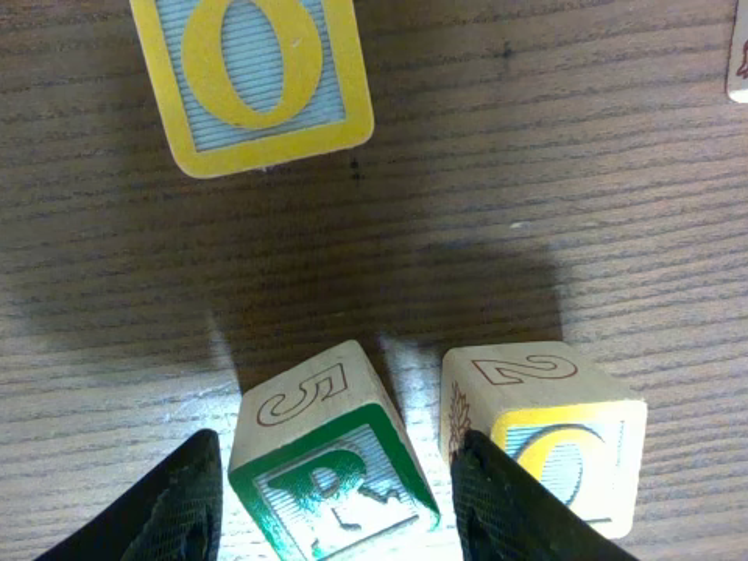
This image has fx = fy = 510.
If the yellow-faced cube located at (525, 391) stays put, must the gripper move to the right to align with it? Write 1 for yes and 0 for no.
1
With the yellow-faced cube located at (525, 391) as the reference, is the pale block located at (328, 482) to its left or right in the image?
left
To reach the yellow-faced cube located at (525, 391) in this image, which way should the pale block located at (328, 482) go vertically?
up
